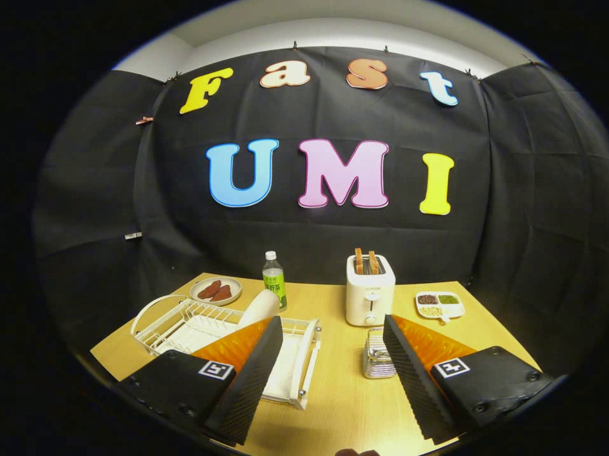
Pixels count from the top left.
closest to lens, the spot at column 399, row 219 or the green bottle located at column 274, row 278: green bottle located at column 274, row 278
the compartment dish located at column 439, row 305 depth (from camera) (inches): 19.5
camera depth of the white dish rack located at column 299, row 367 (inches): 10.8
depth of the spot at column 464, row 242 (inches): 29.3
